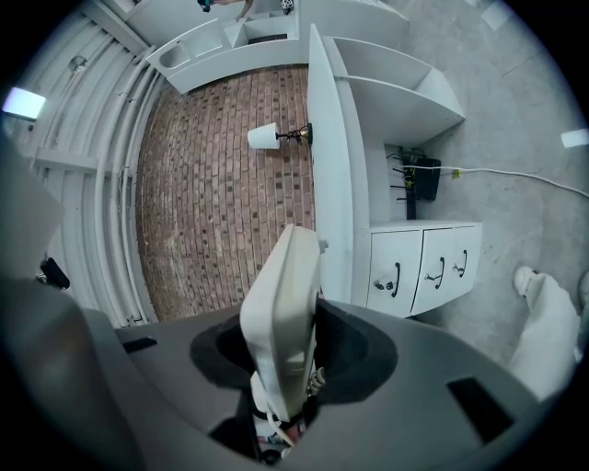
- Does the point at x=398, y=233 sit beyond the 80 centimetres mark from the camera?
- No
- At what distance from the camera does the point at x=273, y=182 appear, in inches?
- About 35 inches
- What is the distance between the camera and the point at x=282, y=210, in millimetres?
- About 894 millimetres
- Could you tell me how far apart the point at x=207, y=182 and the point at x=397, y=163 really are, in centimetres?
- About 132 centimetres
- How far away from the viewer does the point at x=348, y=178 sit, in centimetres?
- About 28 centimetres
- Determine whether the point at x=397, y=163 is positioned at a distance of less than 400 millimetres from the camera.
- No
